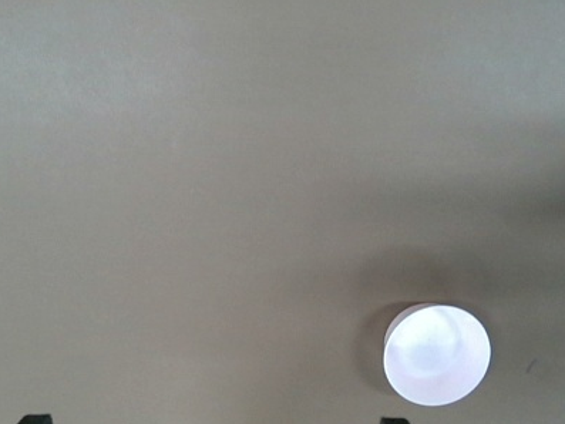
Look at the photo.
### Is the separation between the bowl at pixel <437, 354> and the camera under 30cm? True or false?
false

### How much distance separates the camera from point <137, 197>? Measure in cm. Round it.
Somewhere near 61cm.

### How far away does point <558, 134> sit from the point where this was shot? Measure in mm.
Point <558, 134> sits about 624mm away.

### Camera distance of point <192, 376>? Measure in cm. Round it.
Depth: 64cm.

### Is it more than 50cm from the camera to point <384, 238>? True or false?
true

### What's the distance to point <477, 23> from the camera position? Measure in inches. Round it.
Close to 24in.

